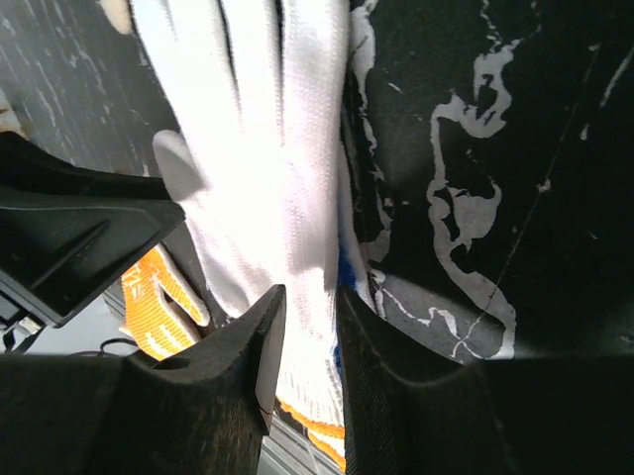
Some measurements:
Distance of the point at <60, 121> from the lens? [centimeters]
The z-distance from the camera to the point at <60, 121> is 40.7 cm.

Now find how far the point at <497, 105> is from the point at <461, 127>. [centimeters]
From the point at <461, 127> to the point at <497, 105> it is 1.1 cm.

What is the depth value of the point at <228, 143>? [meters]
The camera sees the point at <228, 143> at a depth of 0.167 m.

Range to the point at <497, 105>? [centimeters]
In camera coordinates, the point at <497, 105> has a depth of 9.5 cm.

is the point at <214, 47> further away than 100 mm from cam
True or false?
True

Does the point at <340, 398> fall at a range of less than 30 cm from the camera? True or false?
True

